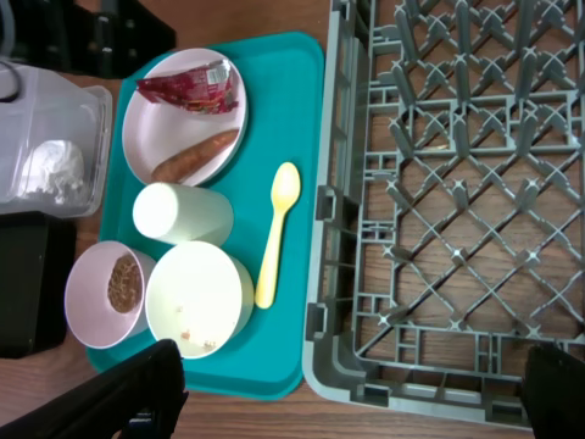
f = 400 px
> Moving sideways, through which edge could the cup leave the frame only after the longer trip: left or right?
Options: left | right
right
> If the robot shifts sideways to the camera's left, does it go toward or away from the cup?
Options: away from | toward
toward
